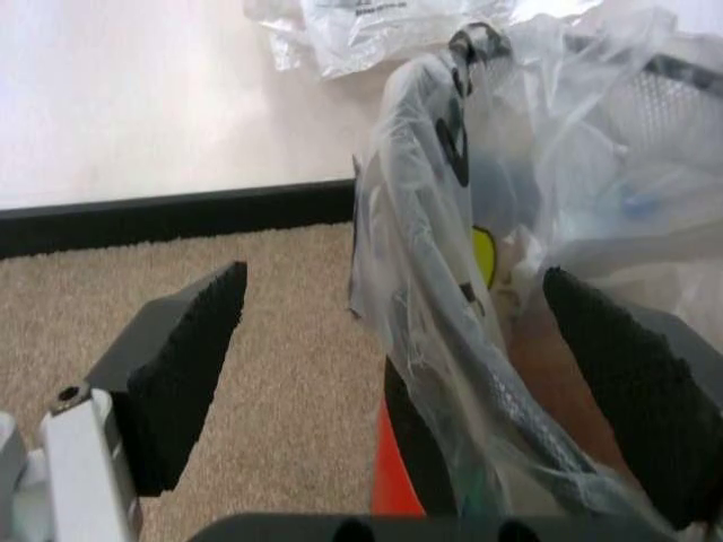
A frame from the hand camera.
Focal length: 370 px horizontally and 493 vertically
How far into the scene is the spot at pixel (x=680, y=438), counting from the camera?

Roughly 7.4 centimetres.

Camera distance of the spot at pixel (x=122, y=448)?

Roughly 7.0 centimetres.

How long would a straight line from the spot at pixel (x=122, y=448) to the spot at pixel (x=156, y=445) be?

Roughly 0.6 centimetres.

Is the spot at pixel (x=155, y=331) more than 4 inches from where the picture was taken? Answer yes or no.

No.

